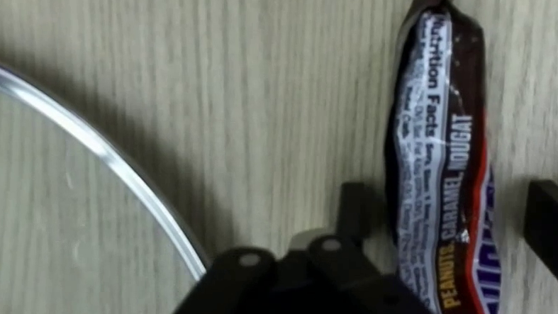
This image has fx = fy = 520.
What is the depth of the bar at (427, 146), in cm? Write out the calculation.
Actual size ~ 2.9 cm
Endpoints: (384, 150), (487, 142)
Size in the image = sqrt((487 - 384)**2 + (150 - 142)**2) = 103 px
Distance = focal length * actual size / size in the image = 520 * 2.9 / 103 = 14.6 cm
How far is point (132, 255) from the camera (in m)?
0.171
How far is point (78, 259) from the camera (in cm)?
17.1
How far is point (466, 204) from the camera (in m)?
0.150
